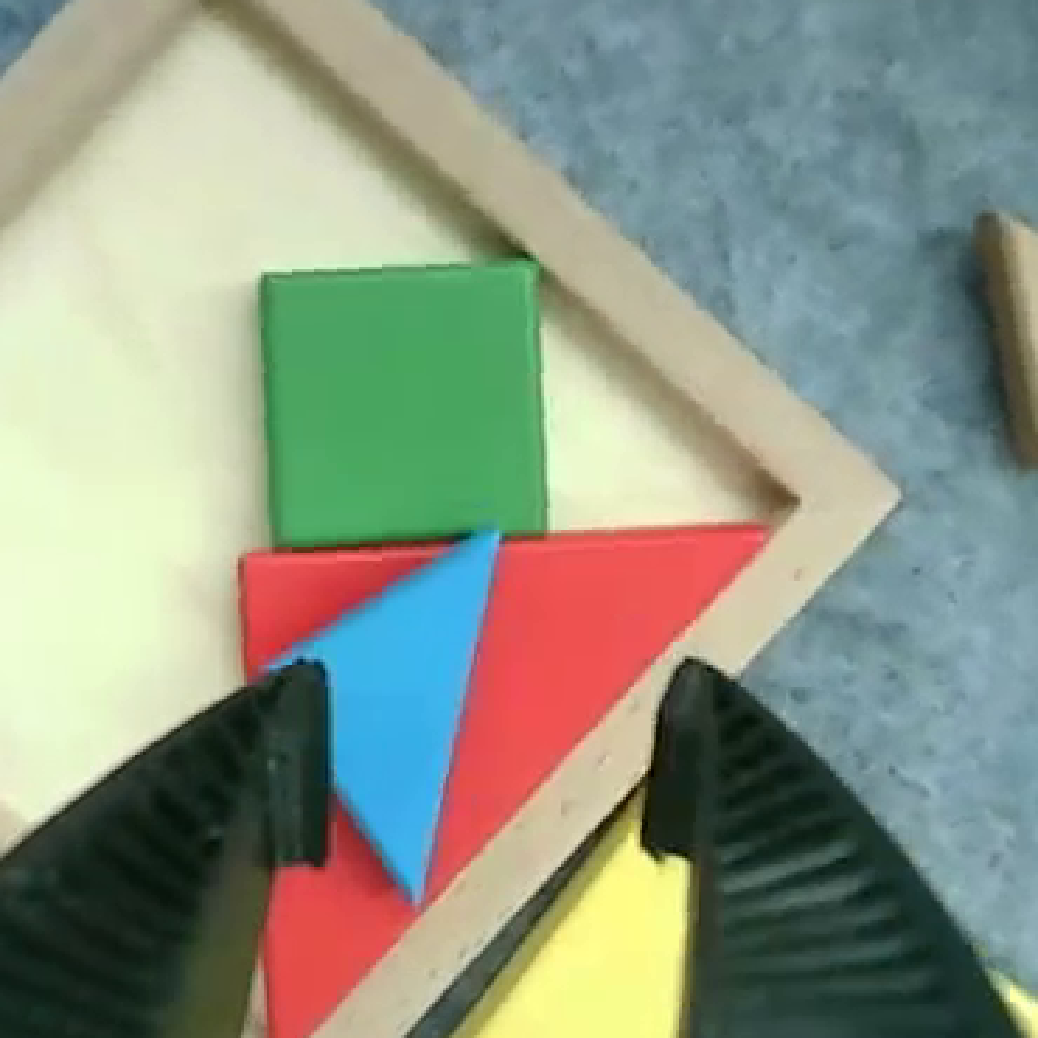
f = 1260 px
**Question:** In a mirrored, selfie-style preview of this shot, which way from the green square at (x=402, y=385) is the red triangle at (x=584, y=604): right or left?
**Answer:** Left.

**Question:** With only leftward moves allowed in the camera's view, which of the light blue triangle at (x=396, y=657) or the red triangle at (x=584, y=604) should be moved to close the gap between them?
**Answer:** The red triangle.

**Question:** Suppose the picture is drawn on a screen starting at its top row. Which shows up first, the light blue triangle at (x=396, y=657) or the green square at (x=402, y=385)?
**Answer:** The green square.

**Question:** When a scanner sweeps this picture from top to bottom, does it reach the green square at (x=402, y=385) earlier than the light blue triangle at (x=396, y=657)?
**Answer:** Yes.

